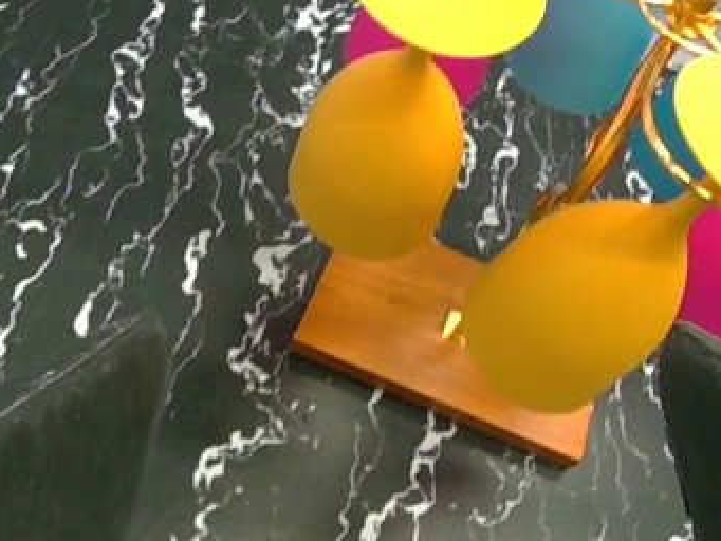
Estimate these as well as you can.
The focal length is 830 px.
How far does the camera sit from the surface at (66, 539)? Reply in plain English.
Estimated at 113 mm.
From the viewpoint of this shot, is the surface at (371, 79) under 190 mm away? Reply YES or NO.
NO
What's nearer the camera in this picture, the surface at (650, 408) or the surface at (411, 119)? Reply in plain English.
The surface at (411, 119), I think.
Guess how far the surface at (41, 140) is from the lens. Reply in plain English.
601 mm.
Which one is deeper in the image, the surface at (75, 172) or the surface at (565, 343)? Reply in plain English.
Probably the surface at (75, 172).
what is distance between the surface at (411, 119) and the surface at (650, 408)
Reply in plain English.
Straight line: 365 mm.
